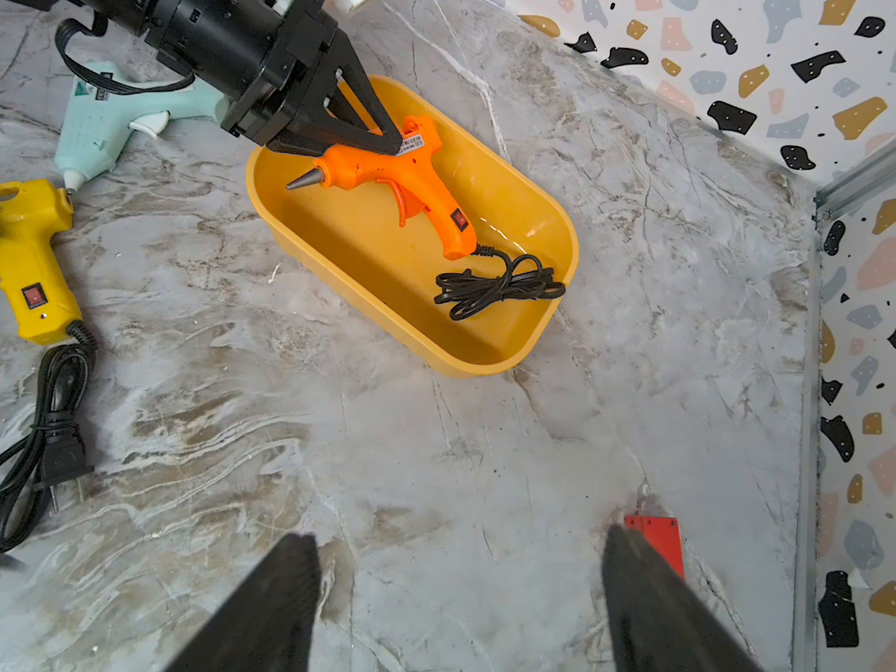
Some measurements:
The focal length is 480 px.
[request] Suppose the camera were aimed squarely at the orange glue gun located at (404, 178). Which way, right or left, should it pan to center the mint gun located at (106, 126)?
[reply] left
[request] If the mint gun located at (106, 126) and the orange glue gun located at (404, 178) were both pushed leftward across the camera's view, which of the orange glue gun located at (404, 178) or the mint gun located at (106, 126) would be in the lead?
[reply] the mint gun
